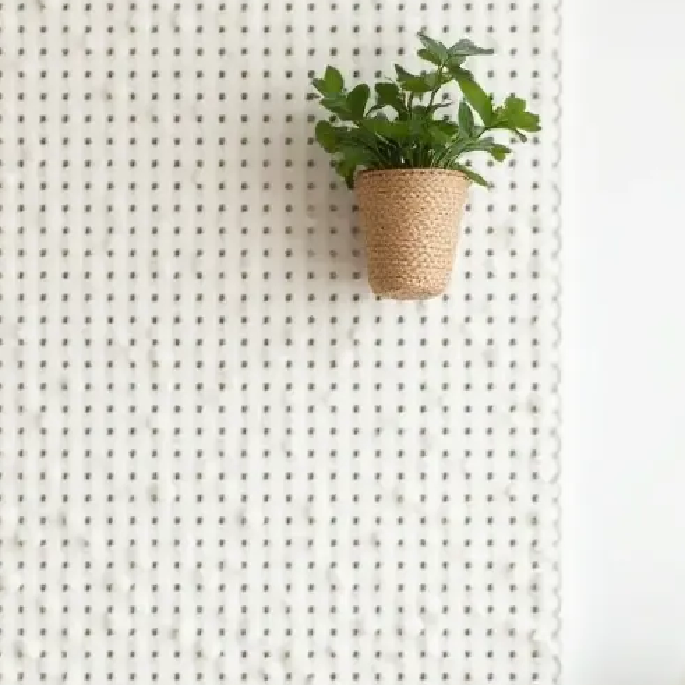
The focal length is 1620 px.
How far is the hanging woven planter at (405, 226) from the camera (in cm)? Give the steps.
Edge pixels: (412, 168), (412, 300)
Actual span ~ 19.8 cm
Span in the image = 300 - 168 = 132 px
Distance = focal length * actual span / span in the image = 1620 * 19.8 / 132 = 243.0 cm
